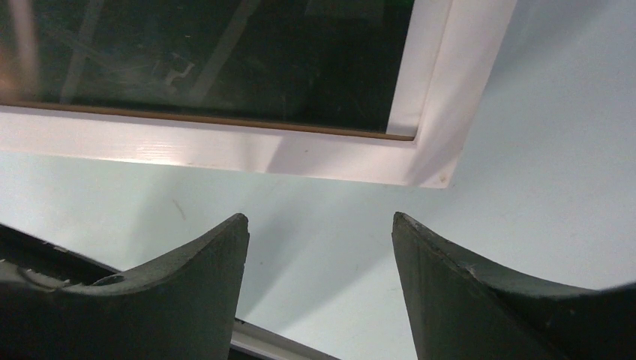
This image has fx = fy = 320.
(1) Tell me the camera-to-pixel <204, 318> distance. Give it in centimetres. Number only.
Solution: 9.3
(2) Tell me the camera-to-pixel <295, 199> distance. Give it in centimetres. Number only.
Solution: 18.5
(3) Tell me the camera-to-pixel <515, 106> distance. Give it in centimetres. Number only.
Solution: 15.1
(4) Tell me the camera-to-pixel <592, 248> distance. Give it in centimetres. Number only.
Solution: 20.4
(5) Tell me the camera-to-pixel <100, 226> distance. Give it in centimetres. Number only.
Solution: 20.0
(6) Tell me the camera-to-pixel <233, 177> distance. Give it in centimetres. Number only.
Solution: 17.7
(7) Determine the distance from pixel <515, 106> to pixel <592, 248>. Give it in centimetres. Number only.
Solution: 12.5
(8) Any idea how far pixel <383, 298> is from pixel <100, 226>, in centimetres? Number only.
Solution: 19.6
